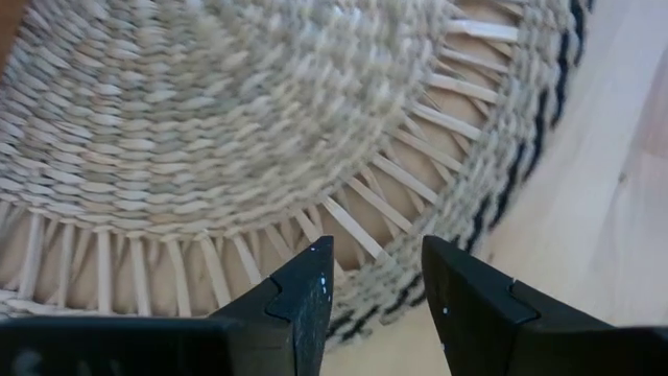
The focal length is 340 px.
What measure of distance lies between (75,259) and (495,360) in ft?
0.52

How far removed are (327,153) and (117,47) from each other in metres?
0.10

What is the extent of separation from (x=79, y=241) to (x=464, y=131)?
0.561ft

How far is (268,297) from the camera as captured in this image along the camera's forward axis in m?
0.07

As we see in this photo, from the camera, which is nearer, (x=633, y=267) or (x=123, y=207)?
(x=123, y=207)

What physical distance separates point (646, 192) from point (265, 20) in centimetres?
19.7

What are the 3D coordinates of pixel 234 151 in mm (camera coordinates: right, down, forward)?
(-43, -17, 142)

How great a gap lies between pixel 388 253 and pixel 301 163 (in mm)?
55

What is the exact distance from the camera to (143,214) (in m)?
0.14

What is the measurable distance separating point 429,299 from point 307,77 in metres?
0.10

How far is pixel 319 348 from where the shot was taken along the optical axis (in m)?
0.09

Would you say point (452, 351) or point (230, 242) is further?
point (230, 242)

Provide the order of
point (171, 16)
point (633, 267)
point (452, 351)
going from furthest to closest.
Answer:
point (633, 267) → point (171, 16) → point (452, 351)

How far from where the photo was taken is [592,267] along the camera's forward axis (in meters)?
0.16

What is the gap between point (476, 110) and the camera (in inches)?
6.03

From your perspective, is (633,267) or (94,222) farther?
(633,267)

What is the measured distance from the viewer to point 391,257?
0.490 feet

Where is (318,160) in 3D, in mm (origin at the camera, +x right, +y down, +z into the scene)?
(-8, -14, 145)

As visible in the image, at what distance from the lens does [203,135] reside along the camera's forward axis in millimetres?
141

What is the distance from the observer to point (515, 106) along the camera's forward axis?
0.15m

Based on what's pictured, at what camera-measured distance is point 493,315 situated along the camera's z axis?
6.3 centimetres

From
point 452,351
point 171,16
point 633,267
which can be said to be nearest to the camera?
point 452,351

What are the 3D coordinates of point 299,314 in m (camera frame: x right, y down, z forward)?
(-0.007, 0.023, 0.063)
